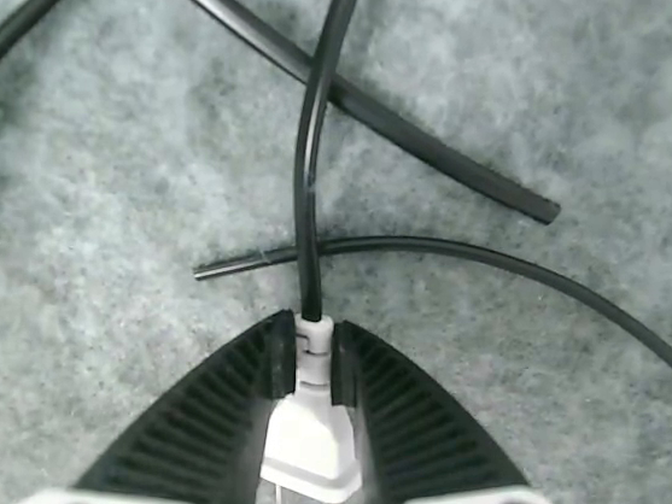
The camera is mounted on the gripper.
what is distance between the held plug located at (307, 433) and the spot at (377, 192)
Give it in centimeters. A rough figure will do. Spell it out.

Six centimetres

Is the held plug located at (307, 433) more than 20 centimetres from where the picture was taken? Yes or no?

No

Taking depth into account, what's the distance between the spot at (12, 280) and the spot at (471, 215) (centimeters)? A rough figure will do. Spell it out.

Ten centimetres

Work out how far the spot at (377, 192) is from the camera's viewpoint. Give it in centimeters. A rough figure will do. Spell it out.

Twelve centimetres

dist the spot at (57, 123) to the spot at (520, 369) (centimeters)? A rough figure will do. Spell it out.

Twelve centimetres

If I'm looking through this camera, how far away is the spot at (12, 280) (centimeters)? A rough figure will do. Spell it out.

Twelve centimetres

